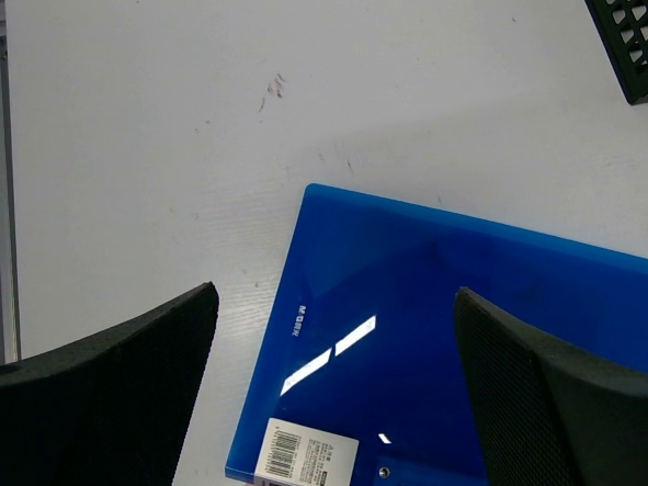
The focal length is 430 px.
In this image, how far are the gripper's fingertips from the white barcode sticker? 8.8 in
In this image, how far are the gripper's fingertips from the blue binder? 8.2 in
